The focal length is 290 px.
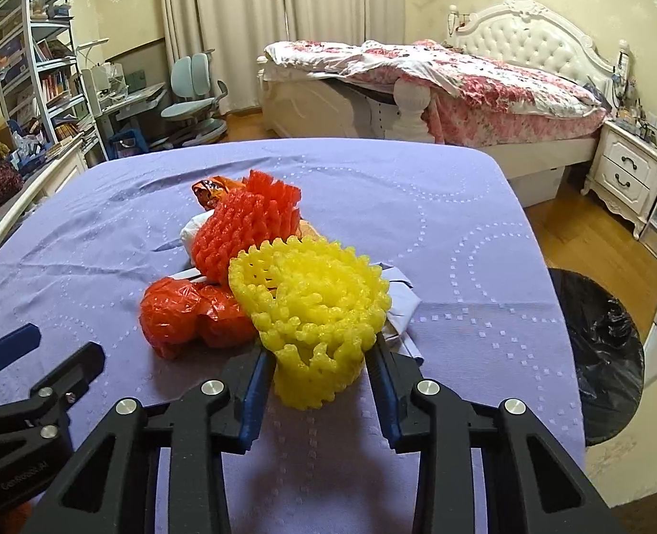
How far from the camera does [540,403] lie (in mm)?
116

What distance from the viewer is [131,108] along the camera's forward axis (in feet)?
4.838

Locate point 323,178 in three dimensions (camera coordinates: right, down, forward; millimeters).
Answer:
(-5, -91, 295)

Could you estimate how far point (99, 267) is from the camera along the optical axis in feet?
0.730

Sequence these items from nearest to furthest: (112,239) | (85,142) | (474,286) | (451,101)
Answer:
1. (474,286)
2. (112,239)
3. (451,101)
4. (85,142)

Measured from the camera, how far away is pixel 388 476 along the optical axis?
0.107m

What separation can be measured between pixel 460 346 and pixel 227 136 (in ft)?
8.248

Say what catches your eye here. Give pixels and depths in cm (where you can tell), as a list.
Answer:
- yellow foam fruit net [311,305]
- purple bedspread [465,218]: 23.0 cm
- nightstand [626,177]
- black bag [602,348]
- desk chair [192,94]: 197.4 cm

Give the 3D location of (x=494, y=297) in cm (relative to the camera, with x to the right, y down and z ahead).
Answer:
(10.8, 2.0, 17.1)

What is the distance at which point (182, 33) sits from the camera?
175.6 cm

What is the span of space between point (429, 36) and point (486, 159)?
11.193 ft

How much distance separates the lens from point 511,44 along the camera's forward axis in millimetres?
1578

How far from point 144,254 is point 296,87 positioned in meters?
1.430

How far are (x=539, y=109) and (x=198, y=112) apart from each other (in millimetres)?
2220

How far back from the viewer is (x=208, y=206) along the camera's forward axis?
0.230 m

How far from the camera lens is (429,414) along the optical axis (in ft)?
0.228

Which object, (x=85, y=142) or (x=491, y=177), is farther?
(x=85, y=142)
